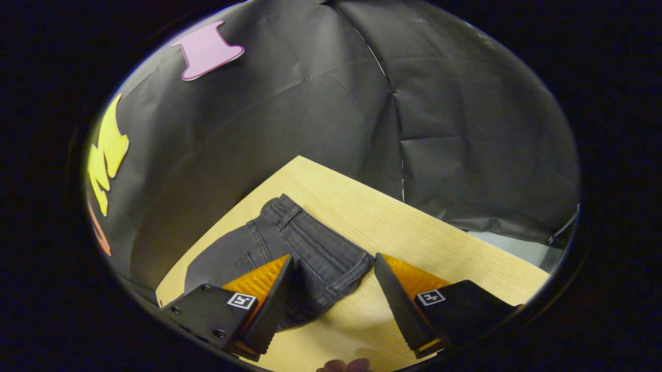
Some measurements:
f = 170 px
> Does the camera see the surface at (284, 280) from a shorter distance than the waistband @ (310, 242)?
yes
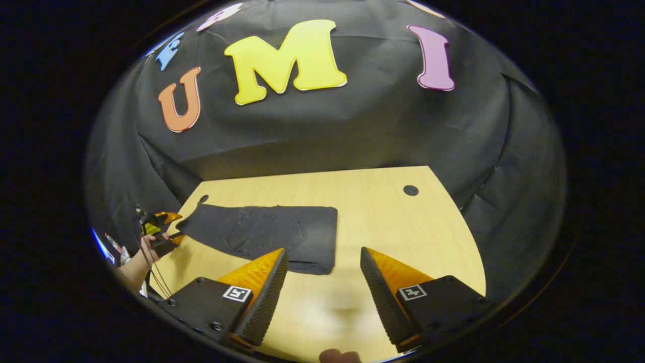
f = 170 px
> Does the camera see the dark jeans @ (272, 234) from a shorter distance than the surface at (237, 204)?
yes
